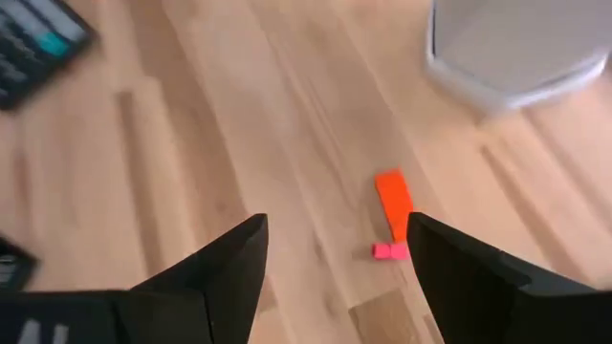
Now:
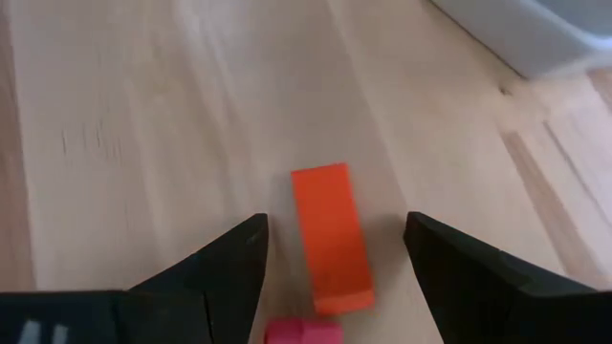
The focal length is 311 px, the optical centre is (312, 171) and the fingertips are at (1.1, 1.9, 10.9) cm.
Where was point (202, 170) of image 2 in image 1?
[328, 182]
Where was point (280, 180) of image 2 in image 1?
[367, 183]
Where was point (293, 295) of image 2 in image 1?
[381, 231]
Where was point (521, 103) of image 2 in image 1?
[488, 131]
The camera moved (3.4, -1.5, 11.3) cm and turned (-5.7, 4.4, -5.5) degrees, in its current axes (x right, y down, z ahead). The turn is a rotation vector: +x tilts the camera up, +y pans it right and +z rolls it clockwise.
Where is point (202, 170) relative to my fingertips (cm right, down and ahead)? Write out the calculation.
In image 1: (328, 182)
Lens distortion: small
Without the rotation = (328, 182) rotated by (5.7, -4.4, 5.5) degrees = (304, 151)
Disparity in x = 304 − 202 = 102 px
Pixels from centre = 304 − 312 = -8 px
Depth = (focal length × move right − pixels from centre × move ahead) / disparity = (311 × 3.4 − (-8) × 11.3) / 102 = (1057.4 − (-90.4)) / 102 = 1147.8 / 102 = 11.3 cm
Right of the camera = (x − centre x) × depth / focal length = (202 − 312) × 11.3 / 311 = -4.0 cm
Down from the camera = (y − centre y) × depth / focal length = (170 − 171) × 11.3 / 311 = 0.0 cm
Offset = (right, down, depth) − fingertips = (-4.0, 0.0, 11.3) − (1.1, 1.9, 10.9) = (-5.1, -1.9, 0.4) cm
If I closed now, would that point be between the fingertips? no
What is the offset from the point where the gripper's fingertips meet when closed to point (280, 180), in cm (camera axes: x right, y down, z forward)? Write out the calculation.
In image 1: (367, 183)
Lens distortion: small
Without the rotation = (367, 183) rotated by (5.7, -4.4, 5.5) degrees = (343, 156)
Disparity in x = 343 − 280 = 63 px
Pixels from centre = 343 − 312 = 31 px
Depth = (focal length × move right − pixels from centre × move ahead) / disparity = (311 × 3.4 − 31 × 11.3) / 63 = (1057.4 − 350.3) / 63 = 707.1 / 63 = 11.2 cm
Right of the camera = (x − centre x) × depth / focal length = (280 − 312) × 11.2 / 311 = -1.2 cm
Down from the camera = (y − centre y) × depth / focal length = (180 − 171) × 11.2 / 311 = 0.3 cm
Offset = (right, down, depth) − fingertips = (-1.2, 0.3, 11.2) − (1.1, 1.9, 10.9) = (-2.3, -1.6, 0.3) cm
If I closed now, would that point be between the fingertips? maybe
